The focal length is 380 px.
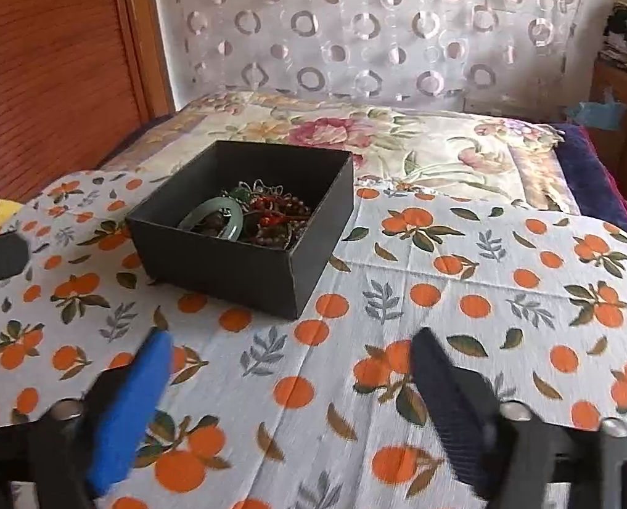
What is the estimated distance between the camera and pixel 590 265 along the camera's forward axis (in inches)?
9.83

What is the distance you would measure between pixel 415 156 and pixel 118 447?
1.006 metres

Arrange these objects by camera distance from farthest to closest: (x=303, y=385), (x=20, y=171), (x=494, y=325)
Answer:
(x=20, y=171)
(x=494, y=325)
(x=303, y=385)

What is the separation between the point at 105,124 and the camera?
1058mm

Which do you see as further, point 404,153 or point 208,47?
point 208,47

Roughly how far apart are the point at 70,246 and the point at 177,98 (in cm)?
220.8

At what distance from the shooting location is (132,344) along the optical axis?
0.223m

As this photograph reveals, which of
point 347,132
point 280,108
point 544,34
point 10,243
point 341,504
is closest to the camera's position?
point 10,243

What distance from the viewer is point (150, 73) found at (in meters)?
1.906

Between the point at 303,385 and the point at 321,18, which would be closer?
the point at 303,385

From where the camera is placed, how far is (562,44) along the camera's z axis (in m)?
1.417

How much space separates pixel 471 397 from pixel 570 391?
16.0 centimetres

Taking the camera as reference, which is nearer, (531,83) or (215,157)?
(215,157)

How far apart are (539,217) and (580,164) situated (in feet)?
2.908

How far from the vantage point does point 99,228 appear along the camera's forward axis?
1.080 ft

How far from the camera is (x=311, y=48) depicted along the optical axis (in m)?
1.831

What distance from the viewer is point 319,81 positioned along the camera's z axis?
194.4cm

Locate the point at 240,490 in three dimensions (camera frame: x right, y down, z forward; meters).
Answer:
(-0.033, 0.113, 0.154)

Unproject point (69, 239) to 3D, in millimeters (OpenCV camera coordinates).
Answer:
(-239, -12, 318)

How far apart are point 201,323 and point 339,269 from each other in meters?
0.102

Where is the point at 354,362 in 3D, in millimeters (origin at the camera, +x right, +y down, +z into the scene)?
(24, 62, 210)

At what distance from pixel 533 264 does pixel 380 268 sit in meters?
0.123

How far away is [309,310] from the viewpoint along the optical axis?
24.2 cm
